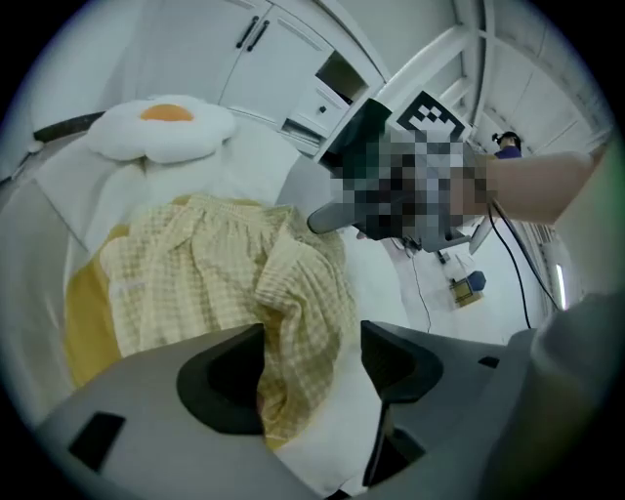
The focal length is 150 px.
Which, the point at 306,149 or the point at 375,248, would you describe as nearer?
the point at 375,248

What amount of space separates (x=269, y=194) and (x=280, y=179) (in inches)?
2.86

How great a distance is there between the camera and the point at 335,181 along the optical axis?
45.0 centimetres

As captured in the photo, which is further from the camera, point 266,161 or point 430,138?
point 266,161

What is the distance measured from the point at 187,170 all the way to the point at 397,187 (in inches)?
13.25

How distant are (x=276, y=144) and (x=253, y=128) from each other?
8.7 centimetres

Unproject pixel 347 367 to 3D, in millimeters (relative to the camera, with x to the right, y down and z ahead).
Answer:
(48, 158, 170)

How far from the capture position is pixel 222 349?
50 millimetres

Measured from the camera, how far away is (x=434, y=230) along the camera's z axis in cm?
12.1

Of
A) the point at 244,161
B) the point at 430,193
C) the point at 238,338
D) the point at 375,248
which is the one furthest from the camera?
the point at 375,248

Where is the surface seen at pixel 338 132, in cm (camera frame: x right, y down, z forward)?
(15.1, -69.7, 70.7)

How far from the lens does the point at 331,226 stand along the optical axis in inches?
5.53

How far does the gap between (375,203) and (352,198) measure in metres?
0.021

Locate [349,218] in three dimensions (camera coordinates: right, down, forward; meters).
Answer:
(0.034, -0.032, 0.133)

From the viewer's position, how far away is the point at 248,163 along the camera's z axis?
1.001ft

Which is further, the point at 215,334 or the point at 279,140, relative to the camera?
the point at 279,140

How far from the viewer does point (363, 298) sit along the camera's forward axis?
0.260 meters

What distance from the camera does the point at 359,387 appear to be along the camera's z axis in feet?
0.522

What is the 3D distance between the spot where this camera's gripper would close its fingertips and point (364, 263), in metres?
0.246

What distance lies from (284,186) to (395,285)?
1.204 feet

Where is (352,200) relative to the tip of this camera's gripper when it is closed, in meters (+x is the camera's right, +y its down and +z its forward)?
(0.027, -0.100, 0.015)

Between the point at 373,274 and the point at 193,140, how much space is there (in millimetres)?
464

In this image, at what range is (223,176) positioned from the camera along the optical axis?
0.255 meters

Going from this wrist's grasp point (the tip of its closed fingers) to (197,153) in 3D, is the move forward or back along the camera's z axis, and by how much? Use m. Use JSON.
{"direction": "forward", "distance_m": 0.105}

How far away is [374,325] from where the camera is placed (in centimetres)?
7.8

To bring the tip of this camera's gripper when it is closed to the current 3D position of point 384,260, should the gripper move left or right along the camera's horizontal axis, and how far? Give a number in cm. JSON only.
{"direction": "right", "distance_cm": 18.4}

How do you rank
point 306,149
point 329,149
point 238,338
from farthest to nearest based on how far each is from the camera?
point 329,149
point 306,149
point 238,338
